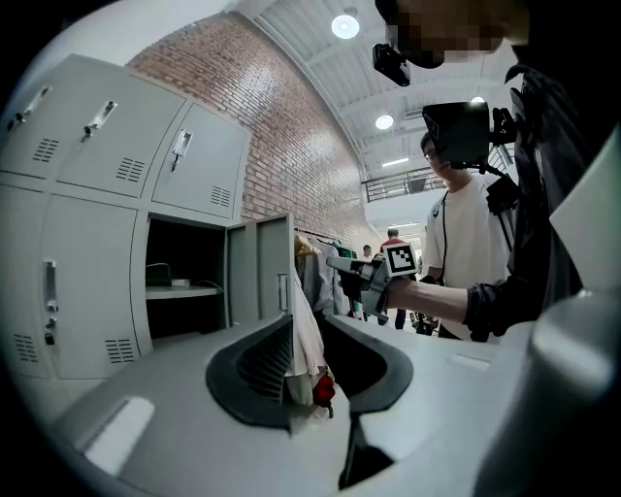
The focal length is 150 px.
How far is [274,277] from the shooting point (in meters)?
0.364

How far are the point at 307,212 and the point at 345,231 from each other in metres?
1.069

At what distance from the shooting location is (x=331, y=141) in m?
2.503

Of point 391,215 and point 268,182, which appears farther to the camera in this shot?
point 391,215

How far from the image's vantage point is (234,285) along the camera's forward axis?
425mm

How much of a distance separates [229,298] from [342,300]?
34.65 inches

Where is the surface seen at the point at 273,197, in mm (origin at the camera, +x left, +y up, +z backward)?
(326, 426, -1197)

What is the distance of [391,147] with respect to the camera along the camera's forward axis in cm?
359.7

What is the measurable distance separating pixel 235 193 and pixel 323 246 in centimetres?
74.2

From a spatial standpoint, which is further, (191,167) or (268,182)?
(268,182)

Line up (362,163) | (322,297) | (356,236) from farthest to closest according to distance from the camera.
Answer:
(362,163) > (356,236) > (322,297)

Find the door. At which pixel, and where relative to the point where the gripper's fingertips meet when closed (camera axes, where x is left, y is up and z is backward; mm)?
(260, 277), offset (146, -28, -272)

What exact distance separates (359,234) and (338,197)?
3.678 ft

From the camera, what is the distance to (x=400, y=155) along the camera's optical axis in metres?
3.708

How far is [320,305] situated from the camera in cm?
107.8

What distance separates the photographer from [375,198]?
12.421 feet

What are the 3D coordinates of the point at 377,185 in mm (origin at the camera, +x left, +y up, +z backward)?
(-1919, 1768, -3828)

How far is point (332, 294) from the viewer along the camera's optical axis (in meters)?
1.094
